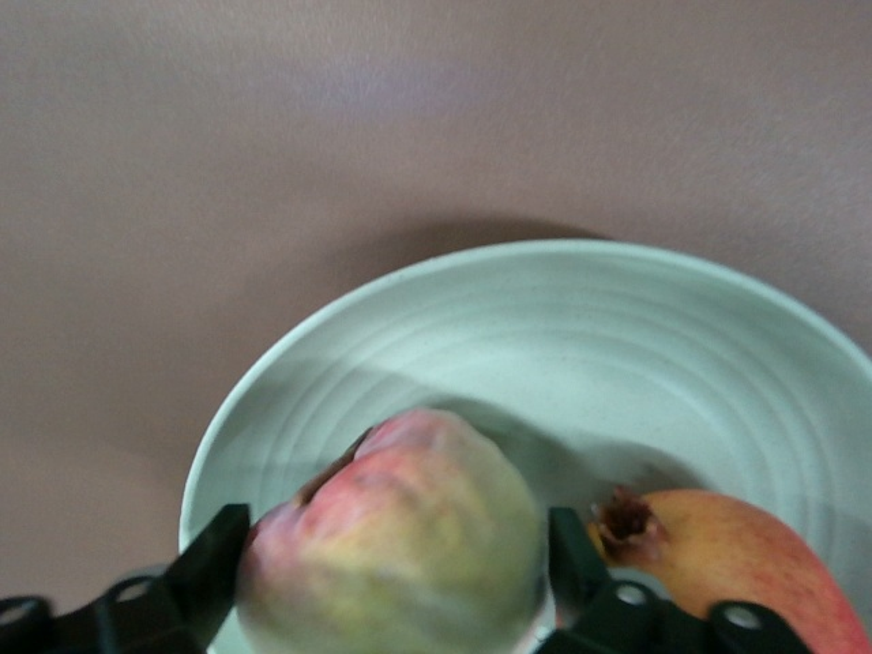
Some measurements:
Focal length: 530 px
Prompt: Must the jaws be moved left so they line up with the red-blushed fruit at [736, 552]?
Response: No

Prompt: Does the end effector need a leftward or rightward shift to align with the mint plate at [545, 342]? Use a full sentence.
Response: The mint plate at [545, 342] lies to the gripper's right.

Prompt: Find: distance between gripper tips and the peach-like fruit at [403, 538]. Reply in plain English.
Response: Straight-line range from the fingertips to the peach-like fruit at [403, 538]: 4.8cm.

